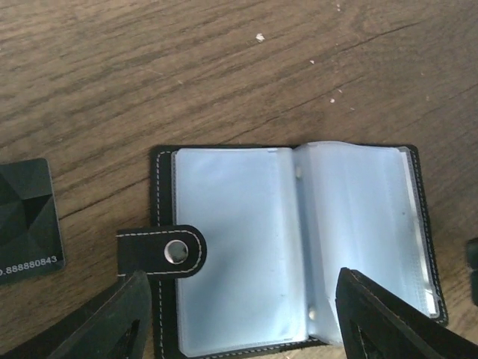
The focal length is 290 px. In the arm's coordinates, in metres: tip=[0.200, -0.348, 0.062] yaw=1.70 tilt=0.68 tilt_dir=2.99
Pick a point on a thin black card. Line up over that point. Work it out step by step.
Thin black card: pixel (30, 239)
Where the gripper would land: (225, 277)
Gap right in the picture ~ -0.087 m
Gap up in the picture ~ 0.017 m
Picture right, in the arm's axes = (cos(yaw), sin(yaw)) = (cos(1.70), sin(1.70)) = (-0.129, 0.992)
Picture up, in the arm's axes = (-sin(yaw), cos(yaw)) = (-0.992, -0.129)
Move = gap right * picture right + gap up * picture up = -0.087 * (-0.129, 0.992) + 0.017 * (-0.992, -0.129) = (-0.006, -0.088) m
Goal = tip + move = (0.200, -0.348) + (-0.006, -0.088) = (0.194, -0.436) m
Distance to move = sqrt((-0.006)**2 + (-0.088)**2) = 0.088 m
Lined up already (within 0.02 m)? 0.088 >= 0.02, so no
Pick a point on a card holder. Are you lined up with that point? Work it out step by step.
Card holder: pixel (180, 324)
Where the gripper would land: (225, 277)
Gap right in the picture ~ -0.020 m
Gap up in the picture ~ -0.021 m
Picture right, in the arm's axes = (cos(yaw), sin(yaw)) = (cos(1.70), sin(1.70)) = (-0.129, 0.992)
Picture up, in the arm's axes = (-sin(yaw), cos(yaw)) = (-0.992, -0.129)
Move = gap right * picture right + gap up * picture up = -0.020 * (-0.129, 0.992) + (-0.021) * (-0.992, -0.129) = (0.023, -0.017) m
Goal = tip + move = (0.200, -0.348) + (0.023, -0.017) = (0.223, -0.365) m
Distance to move = sqrt(0.023**2 + (-0.017)**2) = 0.029 m
Lined up (within 0.02 m)? 0.029 >= 0.02, so no
